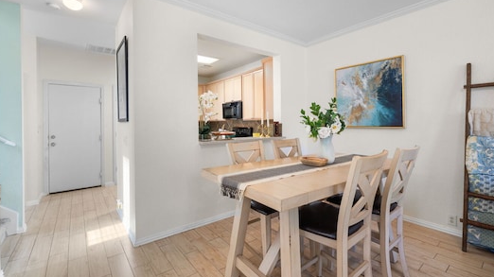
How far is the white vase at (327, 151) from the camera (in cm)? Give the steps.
Endpoints: (326, 137), (329, 164)
Physical span ≈ 23.9 cm
Apparent span = sqrt((329 - 326)^2 + (164 - 137)^2) = 27 px
Focal length ≈ 220 px
Depth = focal length * physical span / apparent span = 220 * 23.9 / 27 = 194.7 cm
